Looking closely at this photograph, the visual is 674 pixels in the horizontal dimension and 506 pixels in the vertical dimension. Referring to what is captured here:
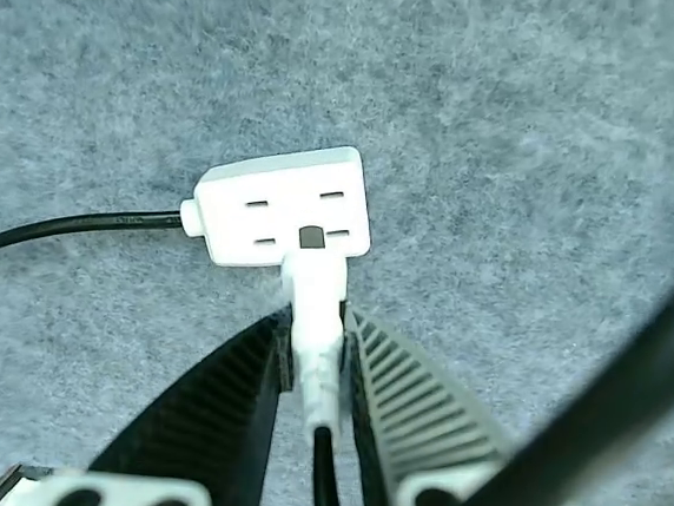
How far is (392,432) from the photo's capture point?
9.1 centimetres

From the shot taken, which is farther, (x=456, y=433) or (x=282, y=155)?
(x=282, y=155)

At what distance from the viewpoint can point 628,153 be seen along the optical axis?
164 mm

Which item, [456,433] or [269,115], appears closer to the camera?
[456,433]

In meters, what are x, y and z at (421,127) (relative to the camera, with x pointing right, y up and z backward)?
(0.026, 0.038, -0.163)

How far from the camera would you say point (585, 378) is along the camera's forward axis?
20.8cm

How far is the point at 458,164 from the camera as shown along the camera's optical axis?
0.168 metres

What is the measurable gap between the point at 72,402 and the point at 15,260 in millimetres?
72

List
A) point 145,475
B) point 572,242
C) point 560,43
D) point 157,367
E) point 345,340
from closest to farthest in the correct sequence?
1. point 145,475
2. point 345,340
3. point 560,43
4. point 572,242
5. point 157,367

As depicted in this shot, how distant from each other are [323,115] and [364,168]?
0.070 feet

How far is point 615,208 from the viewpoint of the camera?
0.565 feet

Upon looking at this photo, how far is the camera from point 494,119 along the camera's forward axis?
16.1 cm

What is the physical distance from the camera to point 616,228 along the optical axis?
17.6 centimetres

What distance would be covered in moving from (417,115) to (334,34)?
0.111 feet

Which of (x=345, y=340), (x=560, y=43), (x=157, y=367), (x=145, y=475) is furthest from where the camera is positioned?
(x=157, y=367)

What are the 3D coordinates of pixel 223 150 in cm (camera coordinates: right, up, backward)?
(-3.7, 3.3, -17.1)

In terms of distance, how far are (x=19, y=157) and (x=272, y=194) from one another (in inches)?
3.57

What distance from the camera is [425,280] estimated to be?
0.624 feet

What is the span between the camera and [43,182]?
18.0 centimetres

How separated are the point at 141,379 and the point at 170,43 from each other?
0.137 m

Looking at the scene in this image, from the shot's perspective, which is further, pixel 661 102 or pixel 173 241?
pixel 173 241

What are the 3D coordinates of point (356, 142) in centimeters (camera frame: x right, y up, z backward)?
(0.6, 3.5, -16.7)

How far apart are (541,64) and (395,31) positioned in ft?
0.140
